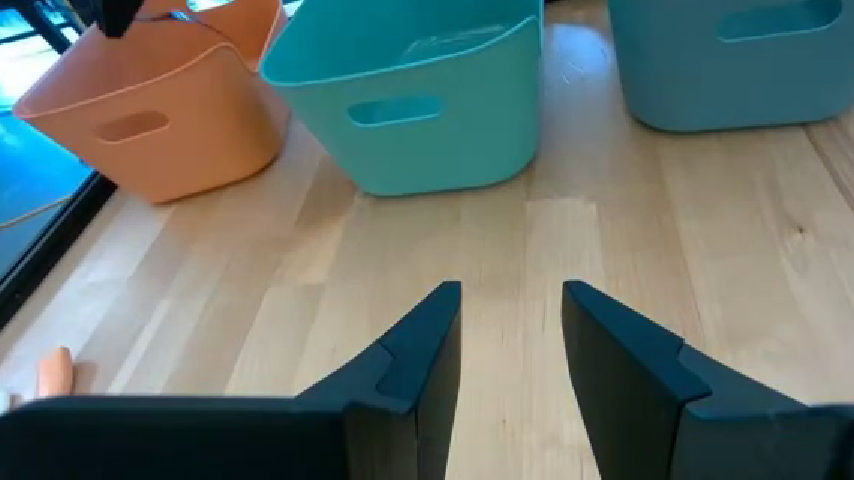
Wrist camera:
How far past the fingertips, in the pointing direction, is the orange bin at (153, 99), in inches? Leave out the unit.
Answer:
11.1
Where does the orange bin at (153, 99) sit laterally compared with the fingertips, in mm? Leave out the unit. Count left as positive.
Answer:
252
